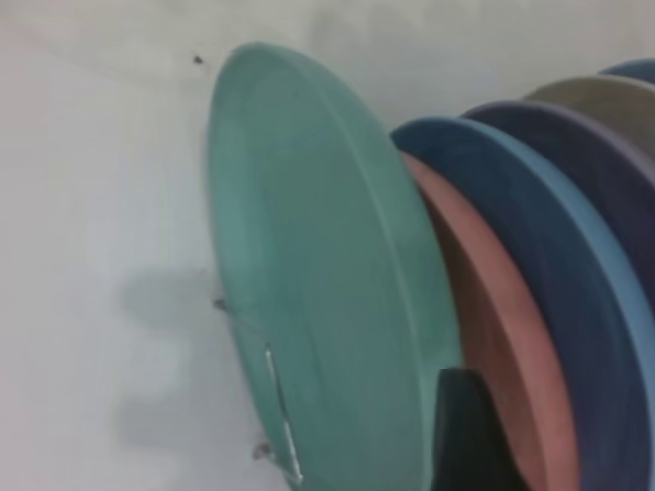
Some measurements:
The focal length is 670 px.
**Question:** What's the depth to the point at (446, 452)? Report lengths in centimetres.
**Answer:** 9.5

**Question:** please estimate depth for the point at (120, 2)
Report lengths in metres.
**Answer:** 0.357

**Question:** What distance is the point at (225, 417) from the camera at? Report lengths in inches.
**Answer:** 14.3

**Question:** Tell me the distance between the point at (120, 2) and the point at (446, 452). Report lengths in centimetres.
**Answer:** 33.1

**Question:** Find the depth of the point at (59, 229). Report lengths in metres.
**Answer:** 0.344

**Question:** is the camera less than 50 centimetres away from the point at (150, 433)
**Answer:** yes

